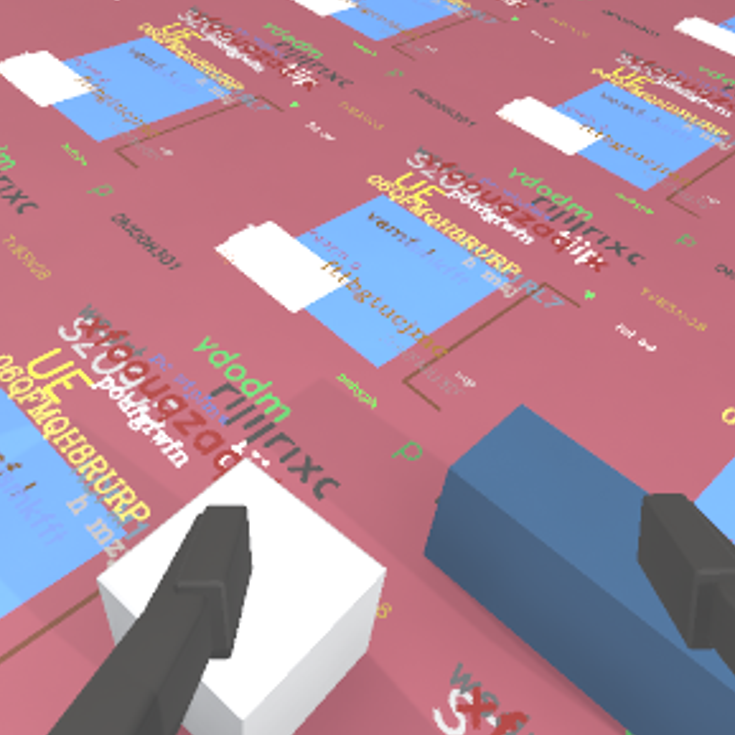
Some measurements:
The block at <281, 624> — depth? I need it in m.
about 0.176 metres
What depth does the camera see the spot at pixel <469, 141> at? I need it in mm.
about 408 millimetres
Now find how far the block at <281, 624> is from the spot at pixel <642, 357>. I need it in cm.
about 19.4 centimetres
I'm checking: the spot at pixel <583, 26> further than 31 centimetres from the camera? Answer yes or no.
yes
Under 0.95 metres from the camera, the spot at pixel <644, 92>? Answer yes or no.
yes
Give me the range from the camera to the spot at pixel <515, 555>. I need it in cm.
about 21.1 centimetres
